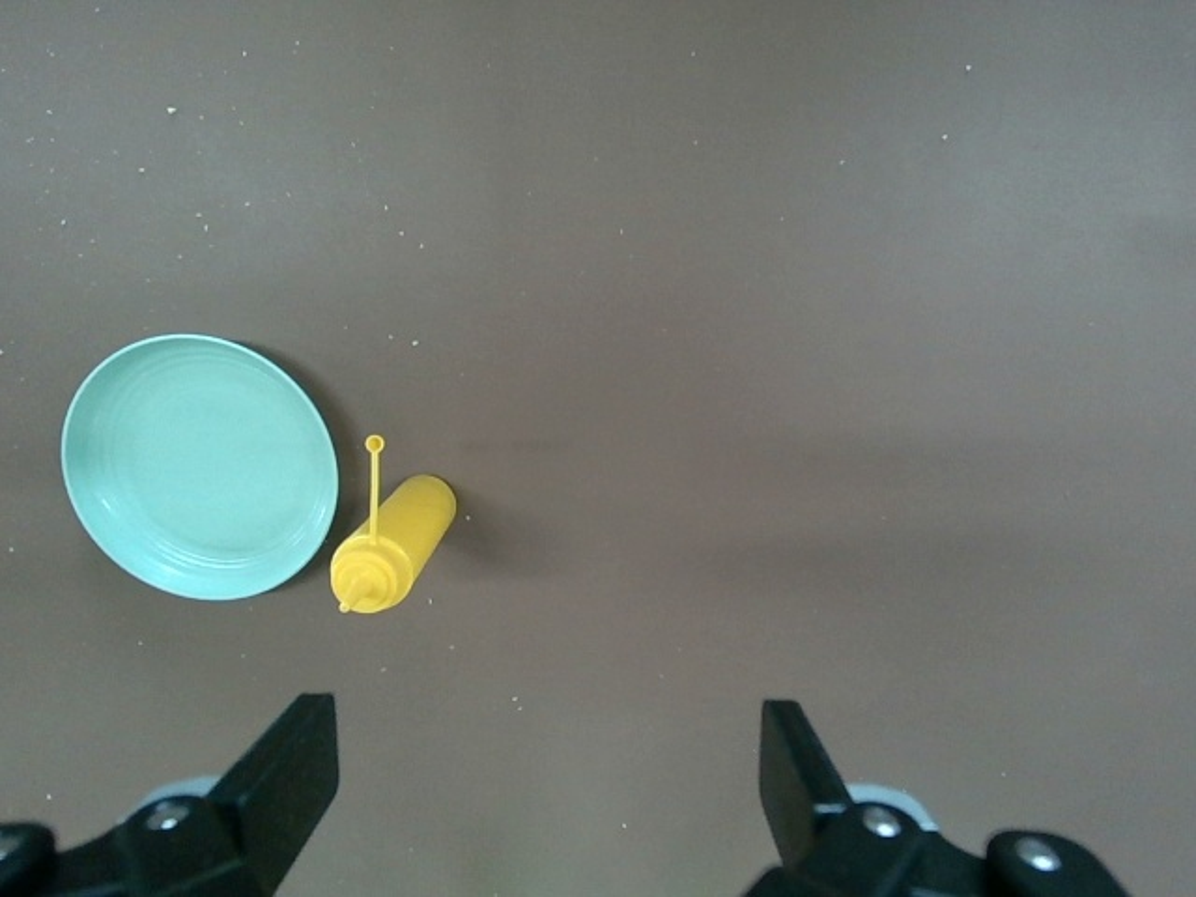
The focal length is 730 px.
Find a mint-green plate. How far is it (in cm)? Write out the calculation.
Location: (197, 453)
Opposite edges: (62, 467), (335, 467)
Apparent size = 335 − 62 = 273 px
Physical size ≈ 19.7 cm
Depth = focal length × physical size ÷ apparent size = 730 × 19.7 ÷ 273 = 52.7 cm
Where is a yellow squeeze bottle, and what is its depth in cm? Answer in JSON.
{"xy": [380, 561], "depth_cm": 40.4}
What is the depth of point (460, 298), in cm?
51.7
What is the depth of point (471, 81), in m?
0.487
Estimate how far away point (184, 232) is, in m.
0.507
